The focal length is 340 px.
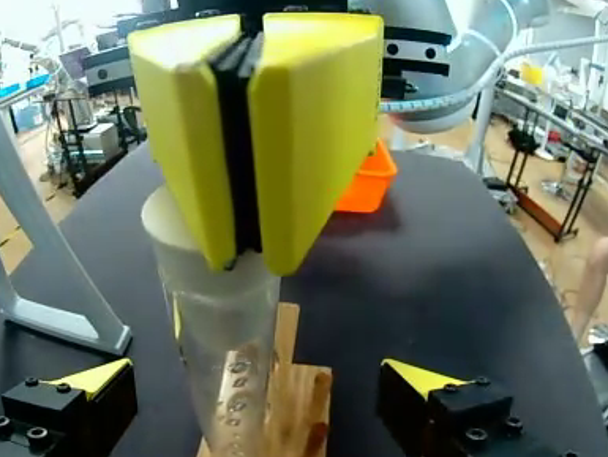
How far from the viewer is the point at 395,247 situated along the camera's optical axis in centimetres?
40.0

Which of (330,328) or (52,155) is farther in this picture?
(52,155)

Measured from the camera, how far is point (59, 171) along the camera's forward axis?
2.229 m

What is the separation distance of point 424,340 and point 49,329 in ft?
1.166

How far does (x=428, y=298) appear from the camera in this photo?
1.096 feet

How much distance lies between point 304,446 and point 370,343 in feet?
0.389

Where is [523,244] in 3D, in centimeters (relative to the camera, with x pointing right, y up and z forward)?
(33.4, -1.9, 42.8)

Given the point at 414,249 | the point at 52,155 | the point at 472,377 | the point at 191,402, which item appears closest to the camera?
the point at 191,402

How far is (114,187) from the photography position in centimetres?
47.9

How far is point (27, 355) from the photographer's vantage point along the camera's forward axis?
0.221 meters

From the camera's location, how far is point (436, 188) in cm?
53.7

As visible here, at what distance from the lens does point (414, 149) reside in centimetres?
238.3

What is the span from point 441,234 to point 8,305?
1.728ft

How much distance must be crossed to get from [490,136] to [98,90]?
435.2cm

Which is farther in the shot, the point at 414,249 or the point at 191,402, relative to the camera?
the point at 414,249

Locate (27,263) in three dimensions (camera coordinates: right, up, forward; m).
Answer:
(-0.351, -0.042, 0.321)

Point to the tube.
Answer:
[225,353]

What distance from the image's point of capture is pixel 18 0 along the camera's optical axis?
228.0 cm
